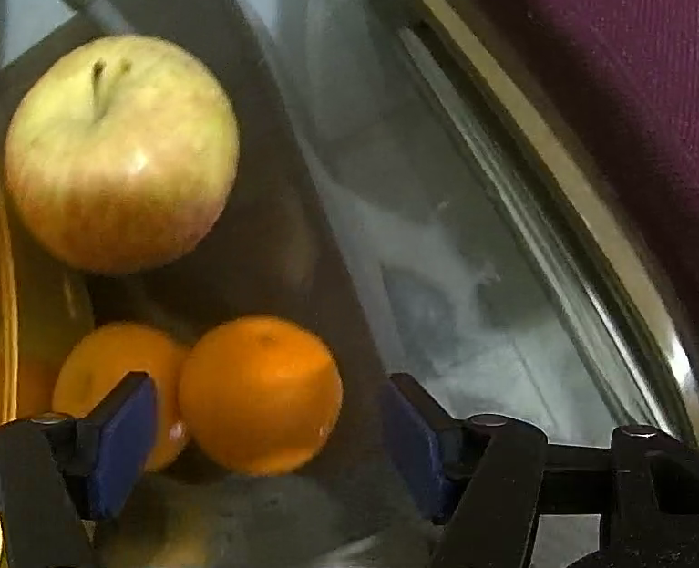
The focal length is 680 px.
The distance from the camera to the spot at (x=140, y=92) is 19 centimeters.
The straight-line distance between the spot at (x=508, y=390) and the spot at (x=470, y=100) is 13 centimeters.
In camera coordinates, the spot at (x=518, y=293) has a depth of 23 centimeters.
